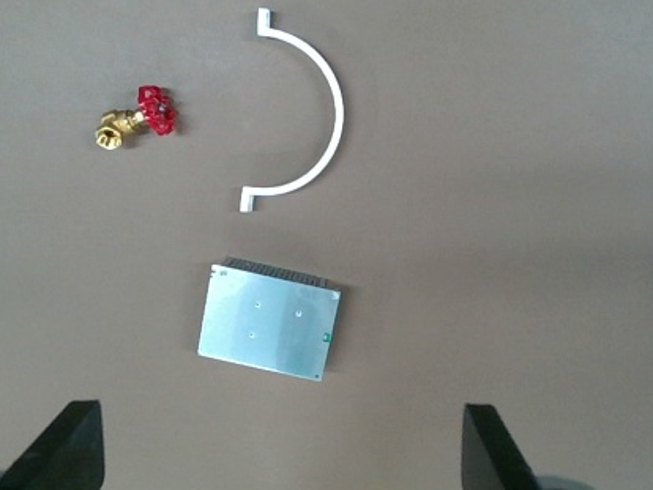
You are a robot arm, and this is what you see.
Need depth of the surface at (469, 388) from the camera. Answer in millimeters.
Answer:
I'd estimate 660 mm.
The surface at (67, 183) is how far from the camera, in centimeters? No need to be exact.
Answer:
Depth: 63 cm.
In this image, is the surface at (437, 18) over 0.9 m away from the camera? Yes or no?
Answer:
No.
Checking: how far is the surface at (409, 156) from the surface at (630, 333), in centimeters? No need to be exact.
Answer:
Somewhere around 29 cm.
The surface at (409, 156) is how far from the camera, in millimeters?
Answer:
It's roughly 609 mm from the lens.
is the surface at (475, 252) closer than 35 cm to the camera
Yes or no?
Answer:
No.
